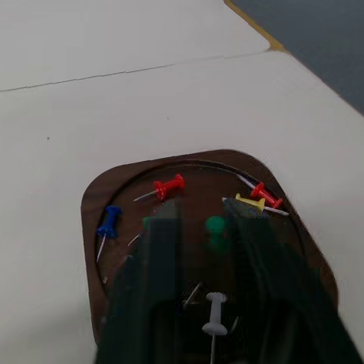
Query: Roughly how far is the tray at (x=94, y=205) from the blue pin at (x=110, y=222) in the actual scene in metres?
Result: About 0.016 m
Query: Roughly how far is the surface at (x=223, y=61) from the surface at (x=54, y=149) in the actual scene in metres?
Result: About 0.191 m
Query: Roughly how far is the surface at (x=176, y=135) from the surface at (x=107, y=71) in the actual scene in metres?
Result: About 0.103 m
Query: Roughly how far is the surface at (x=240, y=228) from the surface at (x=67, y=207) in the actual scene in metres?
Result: About 0.132 m
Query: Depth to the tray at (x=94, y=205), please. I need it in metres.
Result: About 0.166 m
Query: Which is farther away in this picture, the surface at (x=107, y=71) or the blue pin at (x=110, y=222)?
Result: The surface at (x=107, y=71)
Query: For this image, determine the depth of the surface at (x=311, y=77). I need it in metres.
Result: About 0.303 m
